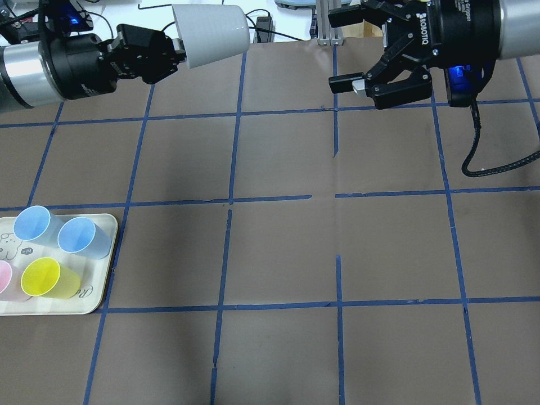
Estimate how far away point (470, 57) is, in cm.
39.6
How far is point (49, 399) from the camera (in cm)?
74.3
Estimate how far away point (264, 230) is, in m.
0.861
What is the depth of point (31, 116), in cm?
103.5
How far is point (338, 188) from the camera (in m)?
0.893
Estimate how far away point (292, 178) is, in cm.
90.6
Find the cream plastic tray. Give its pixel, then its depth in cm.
(93, 273), 83.7 cm
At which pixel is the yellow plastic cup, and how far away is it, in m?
(43, 277), 0.804 m
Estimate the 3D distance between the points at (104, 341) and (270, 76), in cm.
72.1
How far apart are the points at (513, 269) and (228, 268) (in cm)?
58.6
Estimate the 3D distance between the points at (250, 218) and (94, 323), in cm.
37.5
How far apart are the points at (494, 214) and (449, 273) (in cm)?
16.7
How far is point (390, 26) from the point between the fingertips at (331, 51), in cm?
6.9
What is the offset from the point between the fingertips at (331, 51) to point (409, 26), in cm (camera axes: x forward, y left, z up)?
-2.9, -8.2, 1.5
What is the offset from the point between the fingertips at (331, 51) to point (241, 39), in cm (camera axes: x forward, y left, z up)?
6.5, 11.5, 4.0
